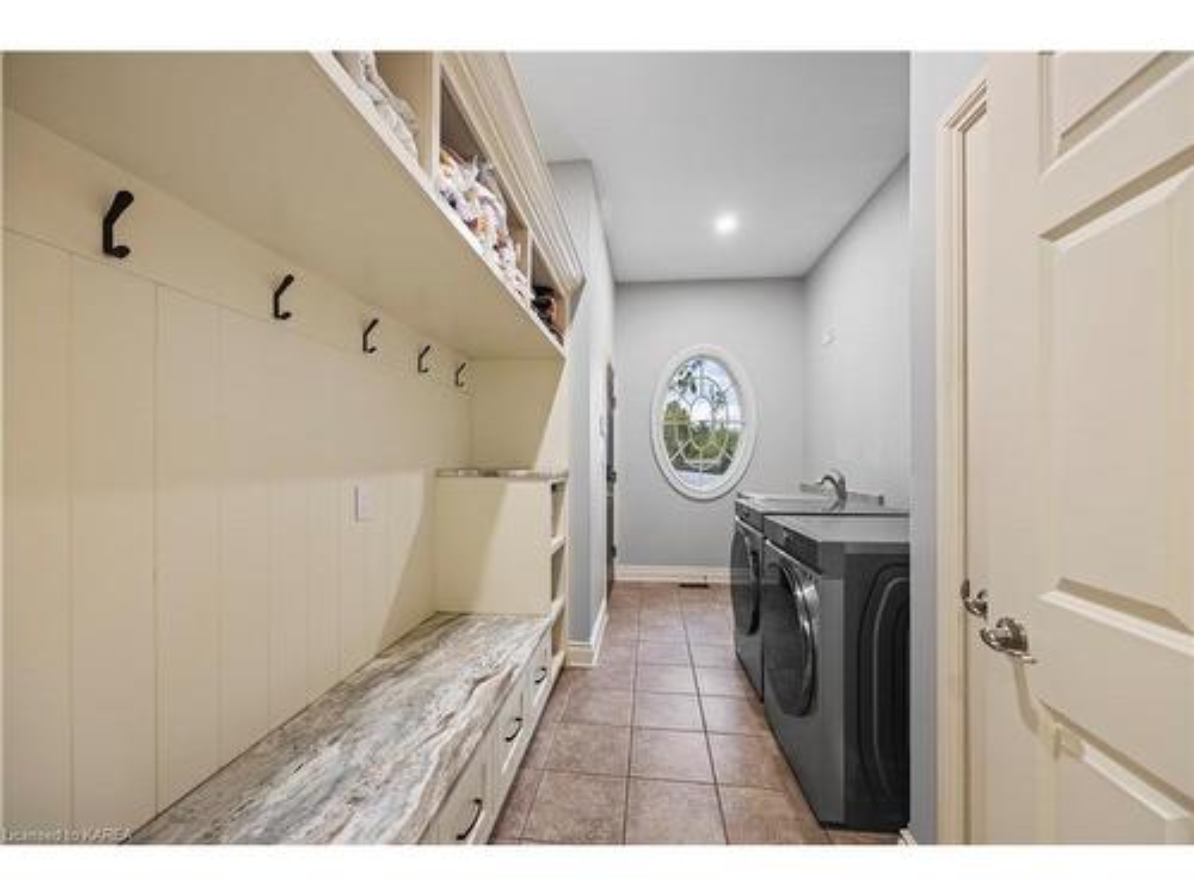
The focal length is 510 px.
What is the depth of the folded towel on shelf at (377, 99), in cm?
82.7
